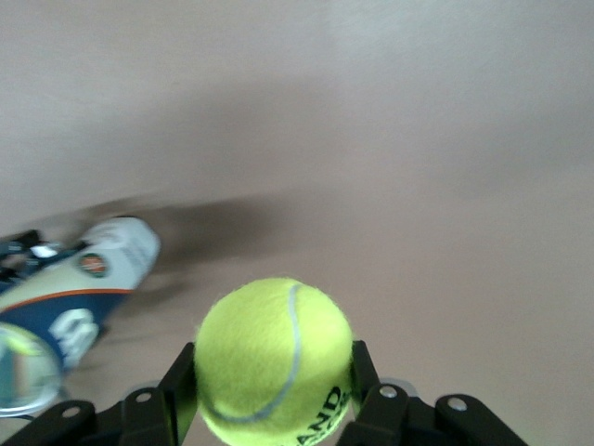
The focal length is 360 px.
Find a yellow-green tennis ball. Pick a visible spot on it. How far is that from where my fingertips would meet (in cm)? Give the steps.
Where the fingertips would meet: pixel (275, 355), depth: about 16.4 cm
Yellow-green tennis ball: pixel (275, 339), depth: about 12.7 cm
Forward = object depth - fingertip depth = 12.7 - 16.4 = -3.7 cm
Right of the fingertips: about 0.2 cm
Down from the fingertips: about -1.9 cm
Total distance = sqrt(forward^2 + right^2 + down^2) = sqrt((-3.7)^2 + 0.2^2 + (-1.9)^2) = 4.2 cm
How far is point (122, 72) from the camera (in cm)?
34.6
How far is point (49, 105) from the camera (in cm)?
35.9
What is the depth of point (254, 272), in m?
0.442
